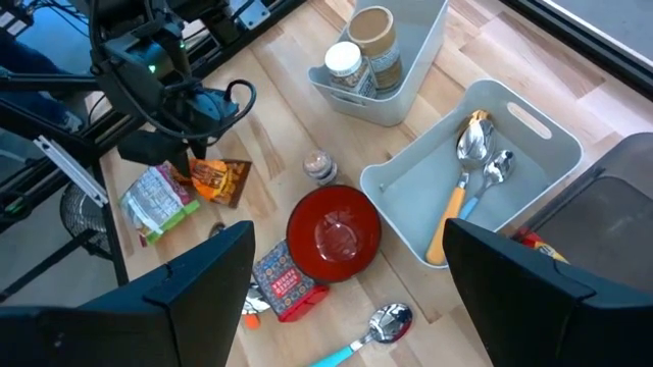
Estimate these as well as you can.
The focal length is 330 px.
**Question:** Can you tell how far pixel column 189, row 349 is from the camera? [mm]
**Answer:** 65 millimeters

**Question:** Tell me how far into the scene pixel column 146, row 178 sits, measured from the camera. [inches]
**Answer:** 20.6 inches

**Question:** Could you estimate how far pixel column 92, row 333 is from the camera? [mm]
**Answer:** 41 millimeters

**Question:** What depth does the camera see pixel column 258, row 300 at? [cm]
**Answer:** 44.4 centimeters

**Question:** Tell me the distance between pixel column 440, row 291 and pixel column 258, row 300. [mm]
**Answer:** 232 millimeters

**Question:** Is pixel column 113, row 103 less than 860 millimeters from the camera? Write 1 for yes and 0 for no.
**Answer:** 1

